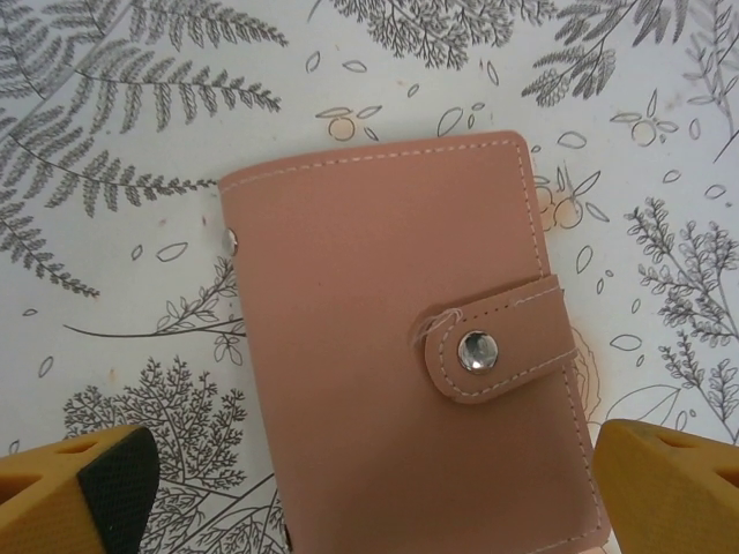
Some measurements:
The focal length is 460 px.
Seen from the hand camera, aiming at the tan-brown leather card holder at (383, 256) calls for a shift up.
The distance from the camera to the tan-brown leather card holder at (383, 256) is 4.3 inches.
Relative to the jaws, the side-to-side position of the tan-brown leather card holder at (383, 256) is 0.1 inches right.
